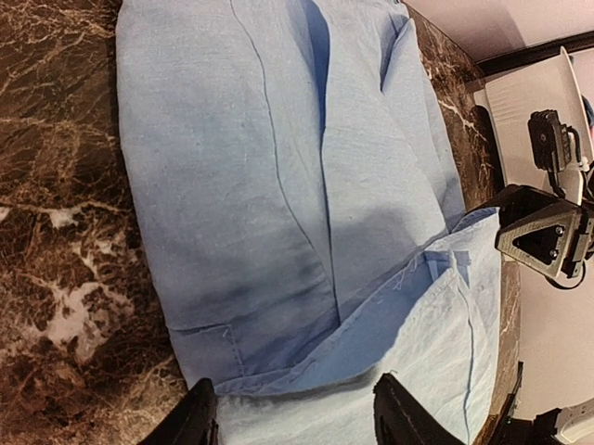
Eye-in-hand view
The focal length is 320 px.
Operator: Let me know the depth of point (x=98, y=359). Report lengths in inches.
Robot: 3.6 inches.
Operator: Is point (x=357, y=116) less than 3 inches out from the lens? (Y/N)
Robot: N.
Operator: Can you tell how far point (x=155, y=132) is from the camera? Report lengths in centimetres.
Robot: 10.3 centimetres.
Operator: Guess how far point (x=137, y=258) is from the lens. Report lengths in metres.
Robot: 0.105 metres.
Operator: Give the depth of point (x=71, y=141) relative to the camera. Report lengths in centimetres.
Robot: 9.1 centimetres.
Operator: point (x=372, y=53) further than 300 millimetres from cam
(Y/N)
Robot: N.
